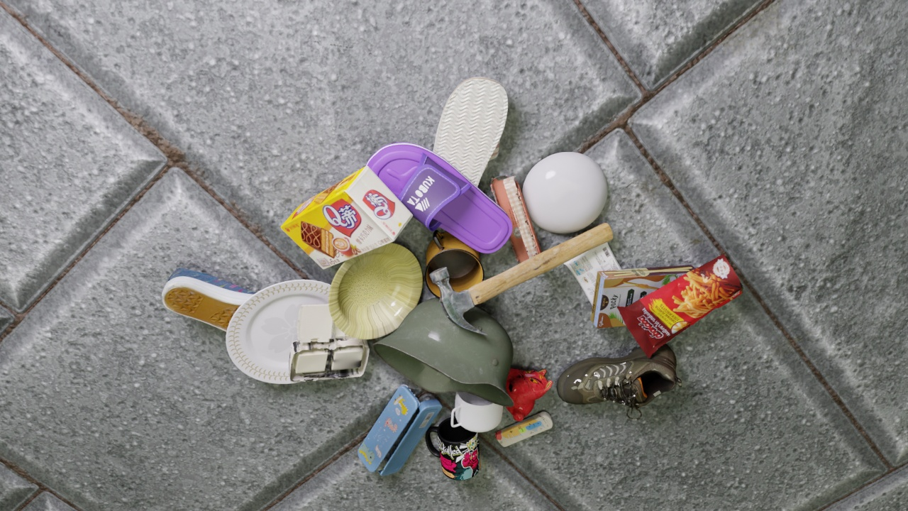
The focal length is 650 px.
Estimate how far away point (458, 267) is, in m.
1.092
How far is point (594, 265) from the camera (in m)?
1.182
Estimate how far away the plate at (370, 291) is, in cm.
116.8
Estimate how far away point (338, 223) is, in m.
1.028
